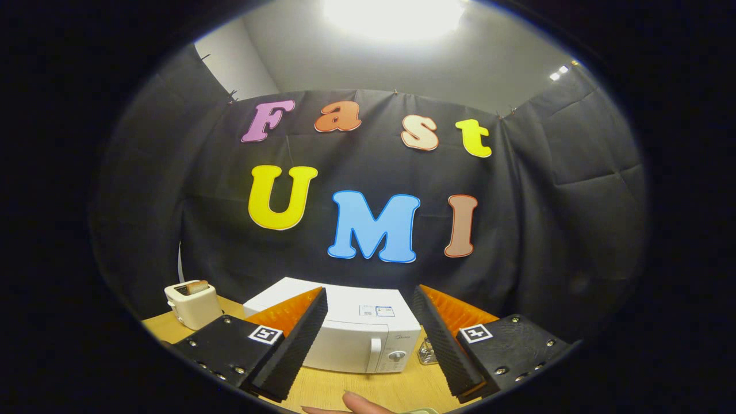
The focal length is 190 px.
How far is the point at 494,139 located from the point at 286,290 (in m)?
1.230

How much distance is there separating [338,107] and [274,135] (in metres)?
0.358

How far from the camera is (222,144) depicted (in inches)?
27.44

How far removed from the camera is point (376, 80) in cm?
159.4

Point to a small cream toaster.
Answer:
(192,303)

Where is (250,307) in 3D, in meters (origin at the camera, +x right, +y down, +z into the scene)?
(-0.274, 0.239, 0.302)

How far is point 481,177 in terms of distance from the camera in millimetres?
763

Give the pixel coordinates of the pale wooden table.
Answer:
[368, 385]

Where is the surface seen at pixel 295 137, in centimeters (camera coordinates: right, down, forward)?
(-35.8, -40.3, 74.4)

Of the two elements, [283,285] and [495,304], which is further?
[495,304]

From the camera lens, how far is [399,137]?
771 millimetres

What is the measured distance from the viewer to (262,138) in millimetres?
730

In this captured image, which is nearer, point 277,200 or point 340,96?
point 277,200

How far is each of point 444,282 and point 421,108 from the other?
0.977 metres

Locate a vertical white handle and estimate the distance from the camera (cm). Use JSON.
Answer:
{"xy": [375, 352], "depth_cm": 27.8}

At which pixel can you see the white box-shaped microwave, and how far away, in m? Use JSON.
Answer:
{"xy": [351, 333], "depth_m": 0.306}

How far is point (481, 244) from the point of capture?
0.715m

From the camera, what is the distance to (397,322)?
35.1cm

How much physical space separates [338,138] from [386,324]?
31.27 inches

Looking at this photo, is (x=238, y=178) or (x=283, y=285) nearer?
(x=283, y=285)

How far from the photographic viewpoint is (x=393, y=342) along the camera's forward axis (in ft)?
1.008
